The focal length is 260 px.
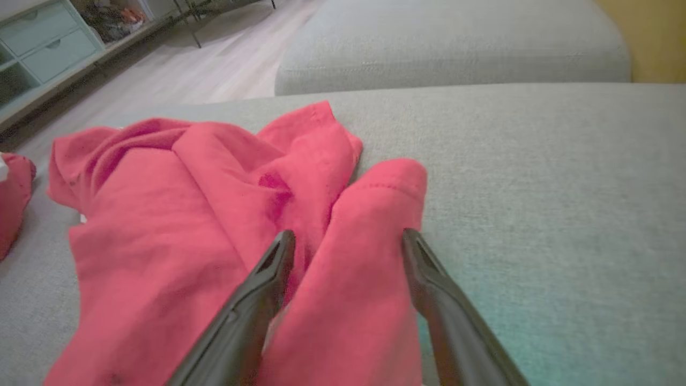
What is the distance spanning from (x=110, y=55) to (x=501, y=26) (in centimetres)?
278.6

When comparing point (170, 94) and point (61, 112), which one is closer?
point (170, 94)

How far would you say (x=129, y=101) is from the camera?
1413mm

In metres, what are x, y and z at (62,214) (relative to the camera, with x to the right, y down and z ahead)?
(-0.247, 0.000, 0.222)

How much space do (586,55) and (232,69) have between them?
4.958ft

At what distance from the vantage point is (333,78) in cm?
42.4

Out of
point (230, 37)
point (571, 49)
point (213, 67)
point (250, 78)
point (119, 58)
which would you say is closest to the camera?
point (571, 49)

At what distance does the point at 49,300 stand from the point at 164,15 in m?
2.680

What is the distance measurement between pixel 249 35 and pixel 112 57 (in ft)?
4.079

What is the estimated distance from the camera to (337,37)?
0.431m

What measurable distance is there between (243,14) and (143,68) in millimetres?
912

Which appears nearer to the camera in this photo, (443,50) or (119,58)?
(443,50)

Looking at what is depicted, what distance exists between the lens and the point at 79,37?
1507mm

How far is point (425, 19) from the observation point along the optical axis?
1.306ft

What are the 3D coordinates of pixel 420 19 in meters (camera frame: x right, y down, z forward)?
(0.120, -0.304, 0.403)

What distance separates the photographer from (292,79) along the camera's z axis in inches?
17.81

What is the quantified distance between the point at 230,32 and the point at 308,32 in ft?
5.977

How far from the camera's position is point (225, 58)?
4.991 feet

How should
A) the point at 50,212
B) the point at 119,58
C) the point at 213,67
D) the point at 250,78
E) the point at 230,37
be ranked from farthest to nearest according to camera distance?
the point at 119,58
the point at 230,37
the point at 213,67
the point at 250,78
the point at 50,212

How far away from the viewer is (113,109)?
4.562ft

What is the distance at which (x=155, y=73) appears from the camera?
162.8 cm

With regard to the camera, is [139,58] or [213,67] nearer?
[213,67]

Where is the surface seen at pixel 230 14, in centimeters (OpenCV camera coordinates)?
(-95.9, -170.4, 219.7)
